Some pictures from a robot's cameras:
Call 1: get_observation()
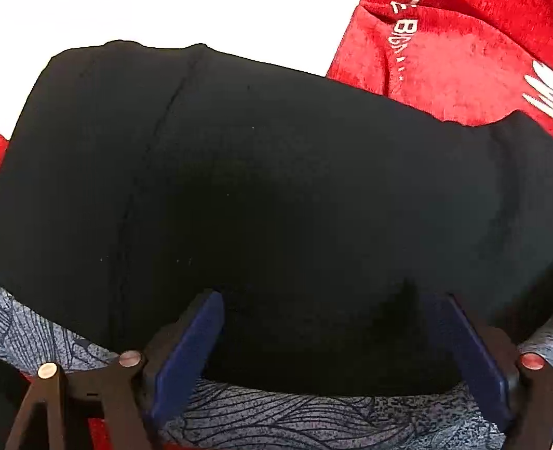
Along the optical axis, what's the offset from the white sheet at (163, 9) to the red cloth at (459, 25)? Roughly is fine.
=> 9 centimetres
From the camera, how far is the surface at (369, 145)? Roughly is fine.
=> 14 centimetres
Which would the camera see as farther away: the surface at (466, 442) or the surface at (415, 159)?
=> the surface at (415, 159)
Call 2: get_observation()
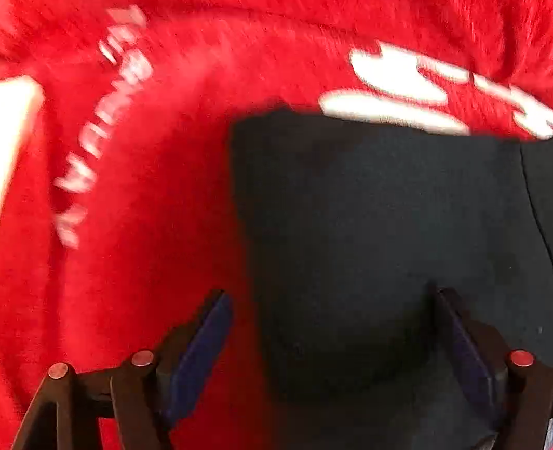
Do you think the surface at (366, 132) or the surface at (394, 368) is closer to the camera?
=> the surface at (394, 368)
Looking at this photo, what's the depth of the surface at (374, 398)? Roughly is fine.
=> 10 centimetres
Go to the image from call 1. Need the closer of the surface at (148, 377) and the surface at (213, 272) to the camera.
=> the surface at (148, 377)
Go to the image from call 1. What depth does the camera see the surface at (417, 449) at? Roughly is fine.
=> 9 centimetres
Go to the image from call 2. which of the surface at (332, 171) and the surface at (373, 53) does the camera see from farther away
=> the surface at (373, 53)
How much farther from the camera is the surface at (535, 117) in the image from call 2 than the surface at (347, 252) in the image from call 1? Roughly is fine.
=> 14 centimetres
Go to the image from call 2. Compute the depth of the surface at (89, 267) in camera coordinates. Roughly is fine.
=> 17 centimetres
